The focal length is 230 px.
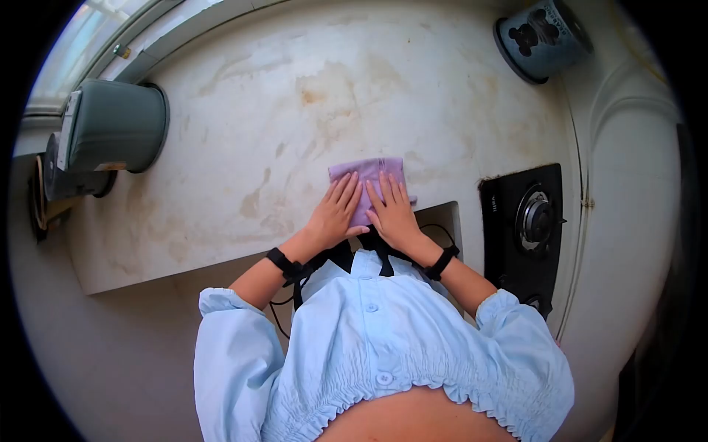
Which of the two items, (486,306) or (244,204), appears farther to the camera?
(244,204)

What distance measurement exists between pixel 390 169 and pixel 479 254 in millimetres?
336

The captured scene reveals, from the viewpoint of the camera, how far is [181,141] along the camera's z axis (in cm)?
40.7

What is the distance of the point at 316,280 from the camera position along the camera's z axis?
47.7 centimetres

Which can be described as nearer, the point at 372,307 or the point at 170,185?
the point at 372,307

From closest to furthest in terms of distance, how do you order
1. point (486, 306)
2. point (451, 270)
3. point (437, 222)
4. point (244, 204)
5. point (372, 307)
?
point (372, 307), point (486, 306), point (451, 270), point (244, 204), point (437, 222)

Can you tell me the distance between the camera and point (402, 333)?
22.4cm

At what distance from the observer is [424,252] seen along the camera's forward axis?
409mm

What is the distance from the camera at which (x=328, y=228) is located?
410 mm

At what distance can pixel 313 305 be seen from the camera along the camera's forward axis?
0.303m

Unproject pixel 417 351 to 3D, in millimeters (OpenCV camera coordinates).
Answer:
(66, 133, 198)

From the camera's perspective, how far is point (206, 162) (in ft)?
1.401

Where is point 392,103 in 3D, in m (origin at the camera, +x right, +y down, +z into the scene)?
(0.087, -0.264, 0.451)

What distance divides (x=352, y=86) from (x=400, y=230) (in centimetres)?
32.8

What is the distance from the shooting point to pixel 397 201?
1.494 feet

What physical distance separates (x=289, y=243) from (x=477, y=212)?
0.452 metres

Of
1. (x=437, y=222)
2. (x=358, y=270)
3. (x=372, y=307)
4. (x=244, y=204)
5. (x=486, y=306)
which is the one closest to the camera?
(x=372, y=307)

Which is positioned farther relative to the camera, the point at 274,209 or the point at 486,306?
the point at 274,209

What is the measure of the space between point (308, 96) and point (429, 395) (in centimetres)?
53.5

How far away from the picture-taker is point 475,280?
1.172 feet

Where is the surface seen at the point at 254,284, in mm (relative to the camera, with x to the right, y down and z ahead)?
(-154, 98, 322)

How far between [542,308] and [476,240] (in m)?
0.562

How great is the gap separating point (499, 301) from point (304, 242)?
13.44 inches
